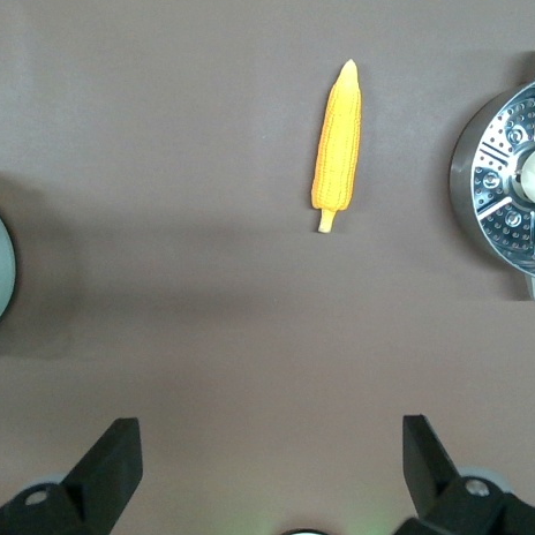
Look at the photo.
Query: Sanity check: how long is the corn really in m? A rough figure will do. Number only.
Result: 0.21
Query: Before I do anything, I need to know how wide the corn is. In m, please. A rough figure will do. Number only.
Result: 0.05
